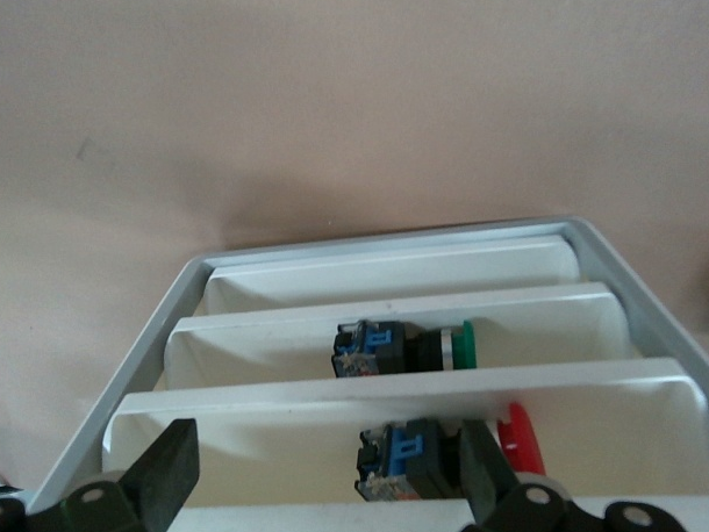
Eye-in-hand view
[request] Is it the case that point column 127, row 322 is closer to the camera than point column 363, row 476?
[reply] No
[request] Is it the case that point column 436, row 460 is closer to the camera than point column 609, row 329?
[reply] Yes
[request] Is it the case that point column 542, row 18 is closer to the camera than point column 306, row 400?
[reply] No
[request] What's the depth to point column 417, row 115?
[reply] 28.4 cm
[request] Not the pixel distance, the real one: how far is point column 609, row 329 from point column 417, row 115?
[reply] 16.7 cm
